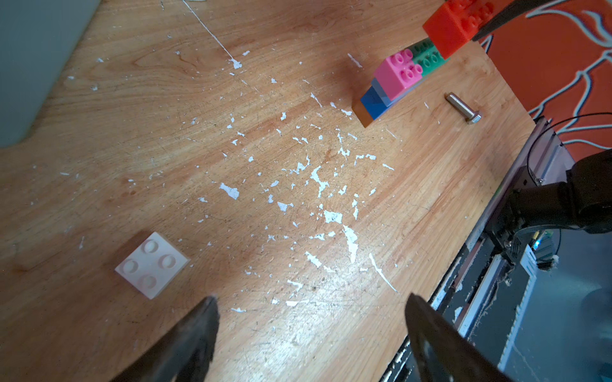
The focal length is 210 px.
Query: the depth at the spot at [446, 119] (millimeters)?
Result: 368
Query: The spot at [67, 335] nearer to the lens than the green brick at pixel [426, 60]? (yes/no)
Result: Yes
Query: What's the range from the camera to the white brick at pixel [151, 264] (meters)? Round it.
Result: 0.16
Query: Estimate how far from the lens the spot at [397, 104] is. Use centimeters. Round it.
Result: 33
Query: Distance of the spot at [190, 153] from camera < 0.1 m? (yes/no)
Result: No
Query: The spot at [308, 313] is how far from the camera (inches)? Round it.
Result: 8
